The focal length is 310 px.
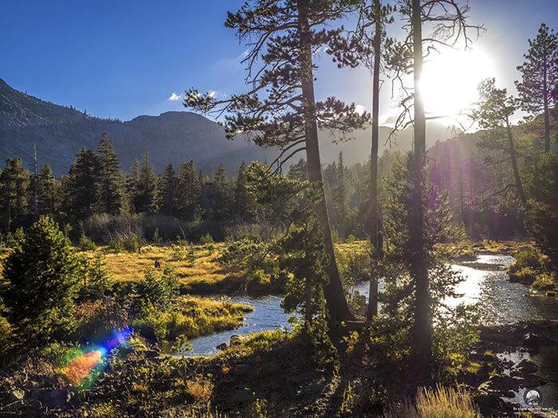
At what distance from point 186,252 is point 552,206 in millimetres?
32599

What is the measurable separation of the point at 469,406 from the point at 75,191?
198 feet

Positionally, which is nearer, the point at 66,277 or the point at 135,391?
the point at 135,391

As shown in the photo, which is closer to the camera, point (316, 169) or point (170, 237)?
point (316, 169)

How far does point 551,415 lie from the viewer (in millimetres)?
6816

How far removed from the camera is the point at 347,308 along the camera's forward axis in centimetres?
1085

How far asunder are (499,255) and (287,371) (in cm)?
3900

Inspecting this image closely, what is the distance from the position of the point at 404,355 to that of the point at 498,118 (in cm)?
2500

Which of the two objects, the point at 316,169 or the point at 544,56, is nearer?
the point at 316,169

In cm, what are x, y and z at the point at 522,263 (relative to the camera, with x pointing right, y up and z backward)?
(1984, -448, -2564)

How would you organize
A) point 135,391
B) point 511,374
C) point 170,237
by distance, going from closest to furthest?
1. point 135,391
2. point 511,374
3. point 170,237

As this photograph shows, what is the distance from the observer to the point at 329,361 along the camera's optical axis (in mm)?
8578

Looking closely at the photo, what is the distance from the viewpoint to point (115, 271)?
24.1 m

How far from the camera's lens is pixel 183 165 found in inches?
2682

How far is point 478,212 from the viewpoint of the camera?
2356 inches

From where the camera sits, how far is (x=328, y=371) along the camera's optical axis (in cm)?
839

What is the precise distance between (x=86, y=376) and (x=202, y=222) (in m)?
53.3

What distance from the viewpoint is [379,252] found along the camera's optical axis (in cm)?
1094

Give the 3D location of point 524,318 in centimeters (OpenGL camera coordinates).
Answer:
(1131, -508, -1452)

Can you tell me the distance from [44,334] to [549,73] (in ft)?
117

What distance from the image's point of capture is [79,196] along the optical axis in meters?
52.5

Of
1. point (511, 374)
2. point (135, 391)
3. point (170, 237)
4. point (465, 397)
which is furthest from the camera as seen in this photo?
point (170, 237)

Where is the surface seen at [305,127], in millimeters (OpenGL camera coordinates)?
(913, 2781, -10766)
